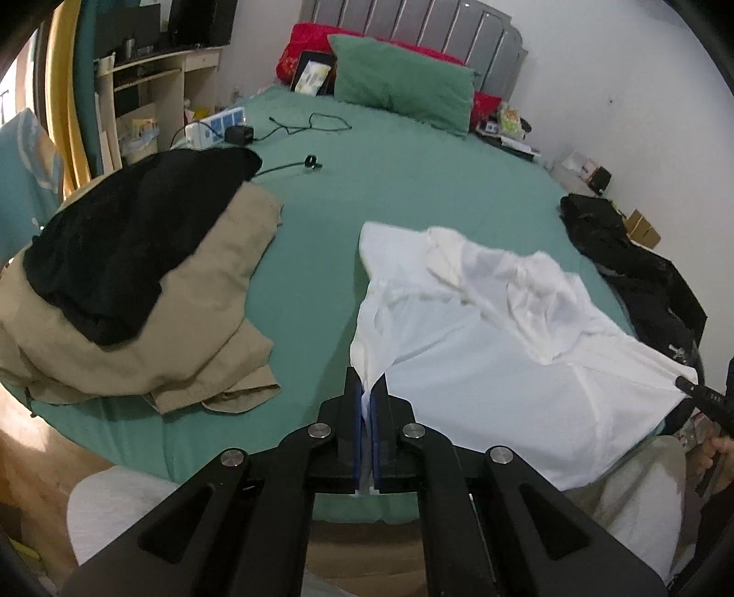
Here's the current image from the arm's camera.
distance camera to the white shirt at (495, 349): 30 cm
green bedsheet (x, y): (413, 193)
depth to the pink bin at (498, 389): can't see any pink bin
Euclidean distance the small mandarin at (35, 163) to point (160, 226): no small mandarin visible
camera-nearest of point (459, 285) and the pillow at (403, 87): point (459, 285)
